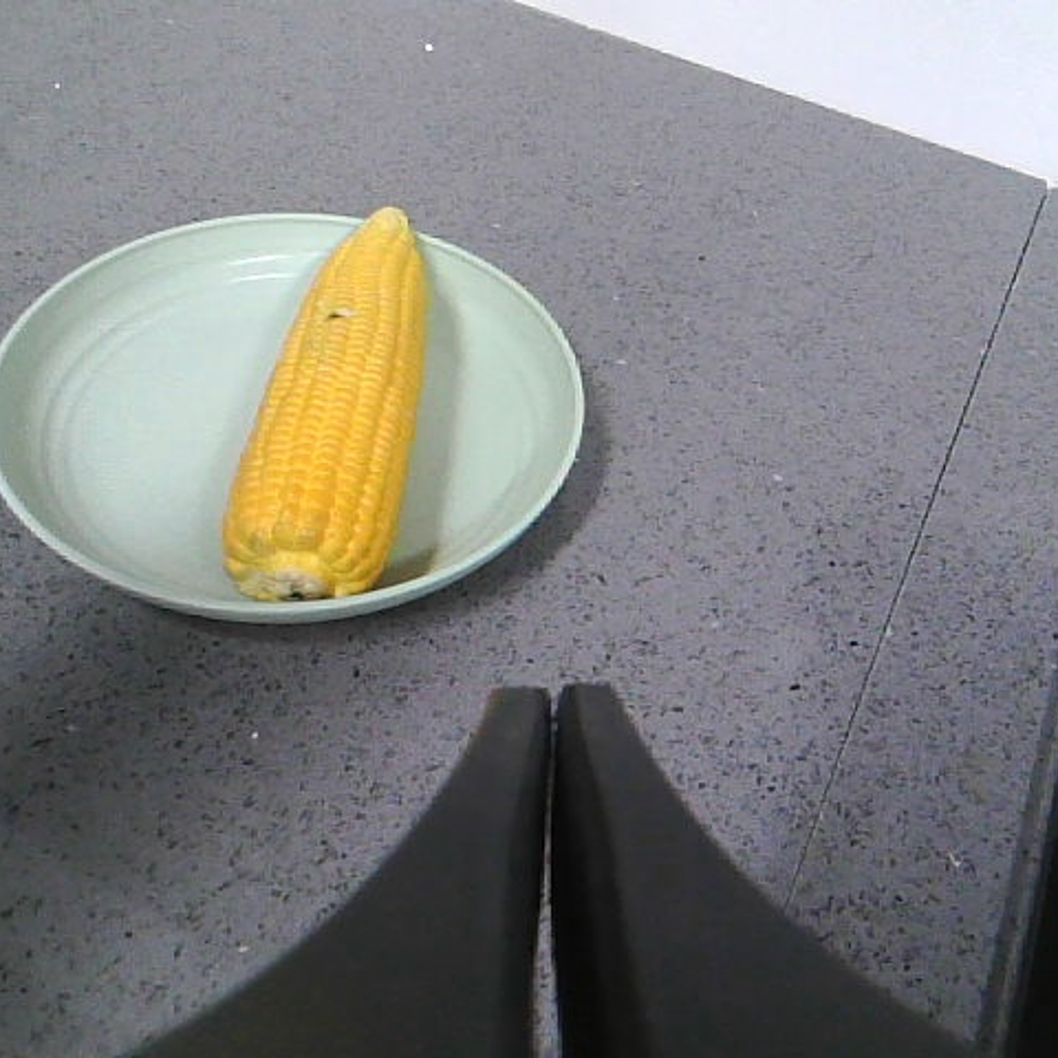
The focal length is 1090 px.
If I add a logo on one half, which half makes it overlap the yellow corn cob, left or right?
a) left
b) right
a)
To look directly at the yellow corn cob, should a person sharing the camera's viewpoint turn right or left?
a) right
b) left
b)
If this photo were printed mirror-reversed across a two-page spread, which page would the green plate seen at (124, 386) be on, right or left?
a) left
b) right
b)
